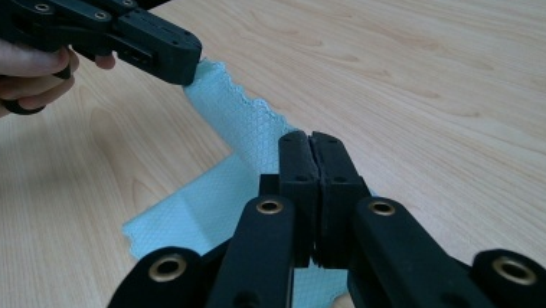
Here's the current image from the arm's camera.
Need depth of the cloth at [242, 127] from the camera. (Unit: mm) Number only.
154
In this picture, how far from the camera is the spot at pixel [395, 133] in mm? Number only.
228
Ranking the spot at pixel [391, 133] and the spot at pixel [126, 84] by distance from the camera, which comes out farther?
spot at pixel [126, 84]
